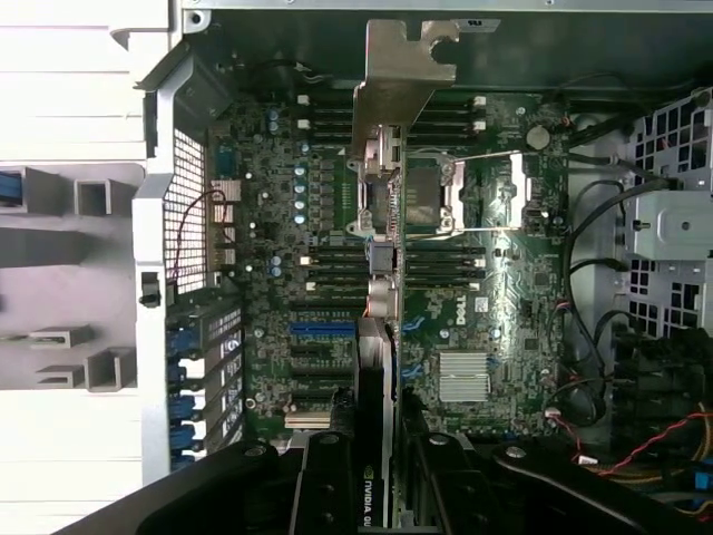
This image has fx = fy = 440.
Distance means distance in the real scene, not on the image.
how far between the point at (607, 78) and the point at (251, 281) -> about 33.7cm
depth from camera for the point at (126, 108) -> about 39.8cm
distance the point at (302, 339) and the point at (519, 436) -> about 21.5cm
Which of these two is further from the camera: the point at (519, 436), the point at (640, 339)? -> the point at (519, 436)
